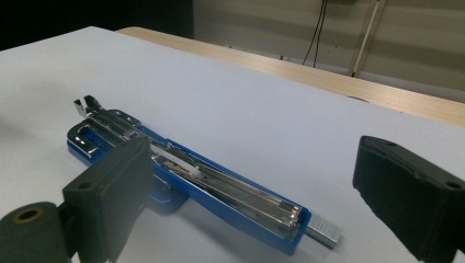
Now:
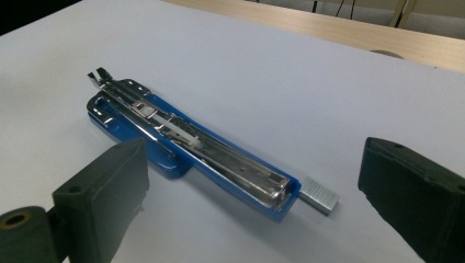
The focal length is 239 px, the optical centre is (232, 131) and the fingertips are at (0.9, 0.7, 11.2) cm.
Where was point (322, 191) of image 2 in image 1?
[324, 223]
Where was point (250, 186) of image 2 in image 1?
[260, 216]
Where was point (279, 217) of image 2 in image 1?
[292, 248]
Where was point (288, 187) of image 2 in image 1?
[300, 217]
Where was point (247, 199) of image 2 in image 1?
[258, 230]
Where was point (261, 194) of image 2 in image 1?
[273, 224]
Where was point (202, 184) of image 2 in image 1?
[199, 219]
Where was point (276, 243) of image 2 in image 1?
out of view
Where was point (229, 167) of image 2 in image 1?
[236, 196]
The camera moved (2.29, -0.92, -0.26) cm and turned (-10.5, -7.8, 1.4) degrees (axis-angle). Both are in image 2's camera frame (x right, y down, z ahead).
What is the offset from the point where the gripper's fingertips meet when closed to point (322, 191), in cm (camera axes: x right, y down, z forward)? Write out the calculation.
In image 1: (324, 223)
Lens distortion: small
With the camera's turn undone = (324, 223) rotated by (10.5, 7.8, -1.4) degrees = (359, 177)
Parallax in x = 359 − 322 = 37 px
Pixels from centre = 359 − 232 = 127 px
Depth = (focal length × move right − pixels from centre × move ahead) / parallax = (239 × 2.29 − 127 × (-0.26)) / 37 = (547.31 − (-33.02)) / 37 = 580.33 / 37 = 15.7 cm
Right of the camera = (x − centre x) × depth / focal length = (322 − 232) × 15.7 / 239 = 5.9 cm
Down from the camera = (y − centre y) × depth / focal length = (191 − 131) × 15.7 / 239 = 3.9 cm
Offset = (right, down, depth) − fingertips = (5.9, 3.9, 15.7) − (0.9, 0.7, 11.2) = (5.0, 3.2, 4.5) cm
Would closing now pinch that exact spot? no
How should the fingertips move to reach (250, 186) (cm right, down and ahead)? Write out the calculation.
In image 1: (260, 216)
Lens distortion: small
With the camera's turn undone = (260, 216) rotated by (10.5, 7.8, -1.4) degrees = (293, 170)
Parallax in x = 293 − 250 = 43 px
Pixels from centre = 293 − 232 = 61 px
Depth = (focal length × move right − pixels from centre × move ahead) / parallax = (239 × 2.29 − 61 × (-0.26)) / 43 = (547.31 − (-15.86)) / 43 = 563.17 / 43 = 13.1 cm
Right of the camera = (x − centre x) × depth / focal length = (250 − 232) × 13.1 / 239 = 1.0 cm
Down from the camera = (y − centre y) × depth / focal length = (186 − 131) × 13.1 / 239 = 3.0 cm
Offset = (right, down, depth) − fingertips = (1.0, 3.0, 13.1) − (0.9, 0.7, 11.2) = (0.1, 2.3, 1.9) cm
Would closing now pinch that exact spot? no
